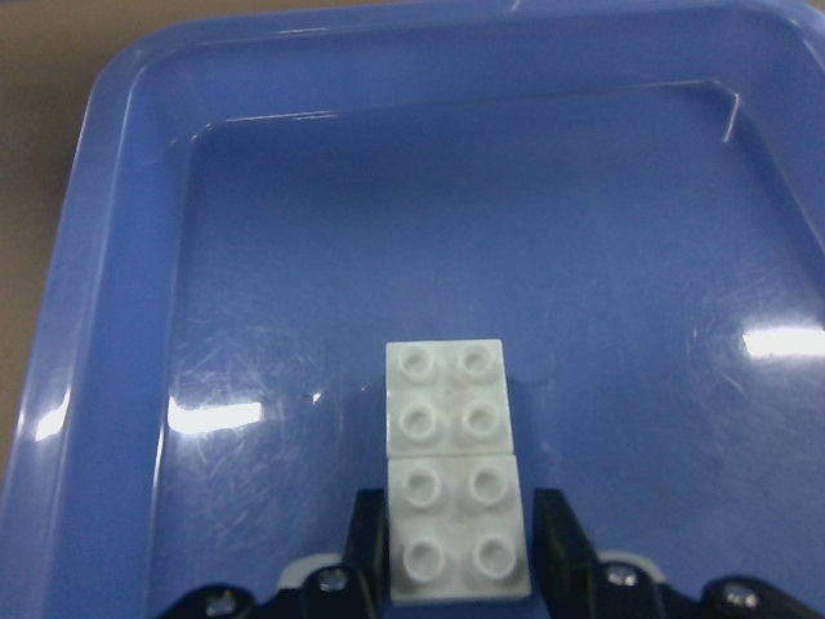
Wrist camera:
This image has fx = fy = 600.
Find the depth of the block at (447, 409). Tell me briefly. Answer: In camera coordinates, the block at (447, 409) has a depth of 6.1 in.
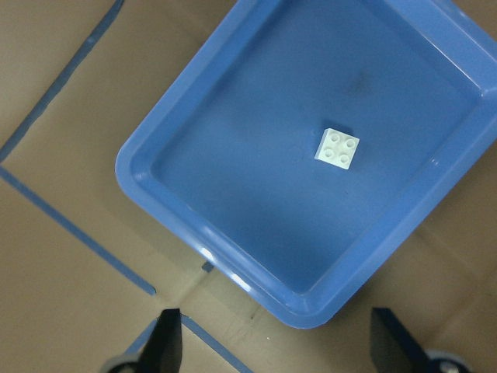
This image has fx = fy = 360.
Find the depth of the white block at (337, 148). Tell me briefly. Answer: In camera coordinates, the white block at (337, 148) has a depth of 13.8 in.
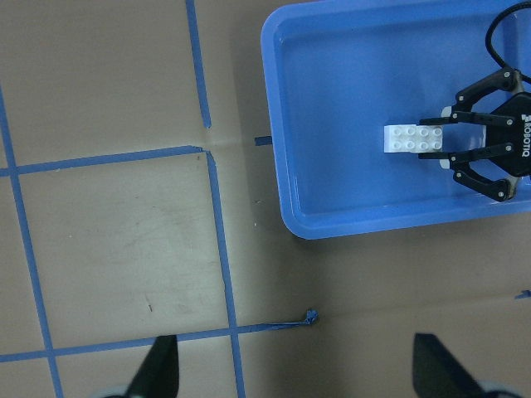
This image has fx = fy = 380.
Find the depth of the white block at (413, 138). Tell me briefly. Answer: In camera coordinates, the white block at (413, 138) has a depth of 17.9 in.
